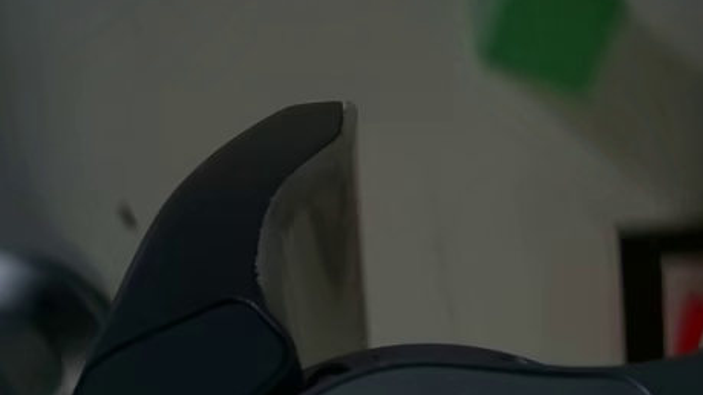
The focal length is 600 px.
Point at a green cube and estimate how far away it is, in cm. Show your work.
Pixel: (555, 26)
Edges: (497, 6), (610, 44)
Span in the image = sqrt((610 - 497)^2 + (44 - 6)^2) = 119 px
Physical span: about 4.8 cm
Distance from the camera = focal length * physical span / span in the image = 600 * 4.8 / 119 = 24.2 cm
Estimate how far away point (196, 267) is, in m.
0.08
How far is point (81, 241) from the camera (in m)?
0.31
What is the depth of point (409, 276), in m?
0.28
